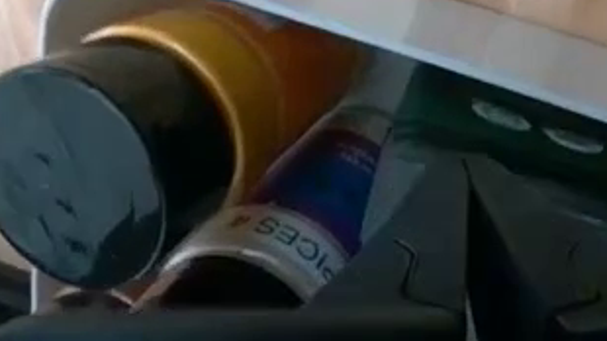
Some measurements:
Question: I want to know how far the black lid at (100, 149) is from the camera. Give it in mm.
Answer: 108 mm.

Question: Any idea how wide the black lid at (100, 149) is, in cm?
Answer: 4.5 cm.

